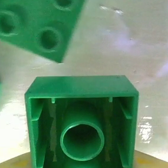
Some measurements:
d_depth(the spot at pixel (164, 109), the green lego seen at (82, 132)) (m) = 0.033
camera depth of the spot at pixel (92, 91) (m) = 0.066
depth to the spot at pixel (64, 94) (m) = 0.064
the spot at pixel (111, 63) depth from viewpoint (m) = 0.108
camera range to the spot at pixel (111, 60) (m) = 0.108
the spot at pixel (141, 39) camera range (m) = 0.106
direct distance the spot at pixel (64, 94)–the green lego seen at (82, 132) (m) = 0.023
